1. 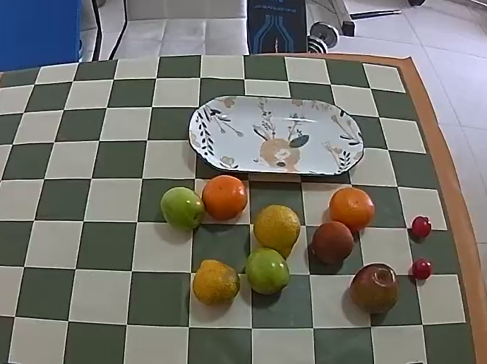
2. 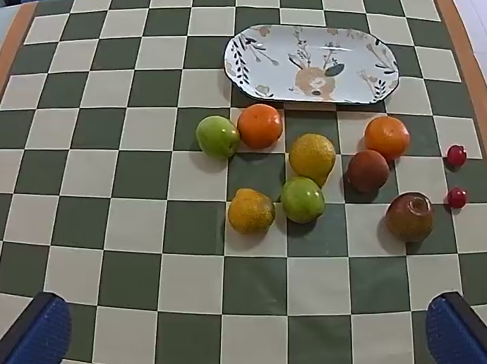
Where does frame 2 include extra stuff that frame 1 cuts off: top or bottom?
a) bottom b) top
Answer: a
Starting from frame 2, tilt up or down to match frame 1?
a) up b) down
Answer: a
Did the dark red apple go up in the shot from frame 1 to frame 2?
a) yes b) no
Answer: a
